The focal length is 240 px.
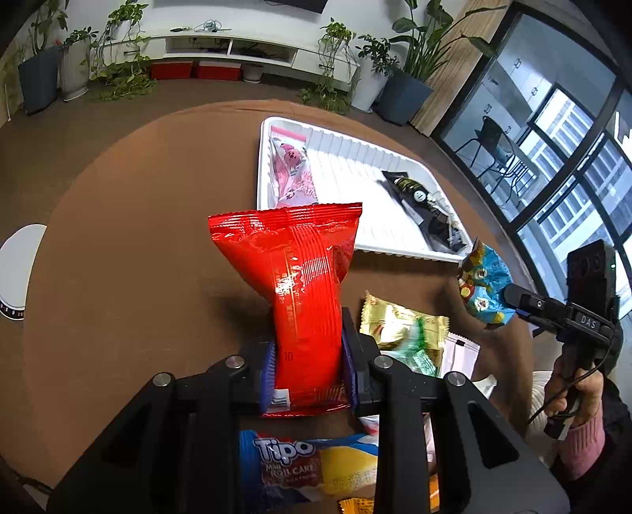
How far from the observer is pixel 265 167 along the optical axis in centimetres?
22.3

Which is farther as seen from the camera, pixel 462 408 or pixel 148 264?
pixel 148 264

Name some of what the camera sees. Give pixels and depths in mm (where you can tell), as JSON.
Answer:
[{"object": "Tipo roll cake packet", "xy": [312, 471]}, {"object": "white tray", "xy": [361, 191], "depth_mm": 330}, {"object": "black packet", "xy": [427, 206], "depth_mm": 325}, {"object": "pink wrapper", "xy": [290, 170]}, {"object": "brown counter", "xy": [119, 257], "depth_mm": 155}, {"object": "red snack packet", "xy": [292, 277], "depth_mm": 99}]

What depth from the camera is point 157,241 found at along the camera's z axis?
178 millimetres

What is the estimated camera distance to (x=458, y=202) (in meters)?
0.458

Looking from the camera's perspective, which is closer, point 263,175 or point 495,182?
point 263,175

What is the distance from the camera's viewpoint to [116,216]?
0.564ft

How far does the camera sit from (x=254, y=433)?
0.348 feet

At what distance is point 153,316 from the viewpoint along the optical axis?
145mm

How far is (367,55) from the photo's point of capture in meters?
1.682

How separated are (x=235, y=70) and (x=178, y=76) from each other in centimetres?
49.1

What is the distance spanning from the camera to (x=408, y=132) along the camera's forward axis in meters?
2.233

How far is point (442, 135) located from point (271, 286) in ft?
10.734

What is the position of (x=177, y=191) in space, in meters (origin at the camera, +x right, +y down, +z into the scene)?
(-0.136, -0.063, 0.215)

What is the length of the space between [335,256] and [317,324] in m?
0.033

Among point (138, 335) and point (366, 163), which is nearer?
point (138, 335)

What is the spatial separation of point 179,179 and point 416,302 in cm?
28.7

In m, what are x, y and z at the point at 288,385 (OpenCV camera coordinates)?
(-0.010, 0.054, 0.089)
